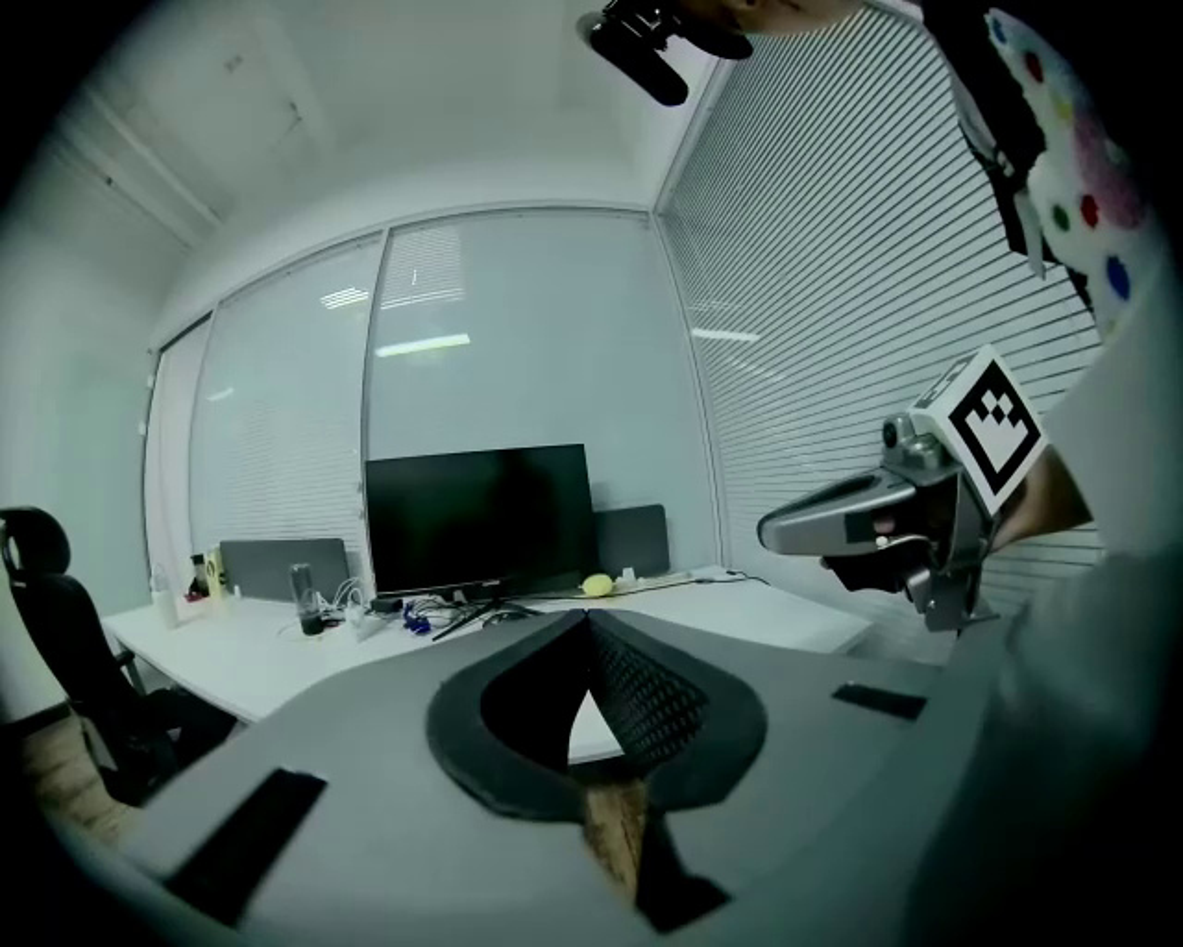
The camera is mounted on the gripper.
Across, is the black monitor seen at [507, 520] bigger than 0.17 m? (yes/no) Yes
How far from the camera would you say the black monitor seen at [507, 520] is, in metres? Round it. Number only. 0.73
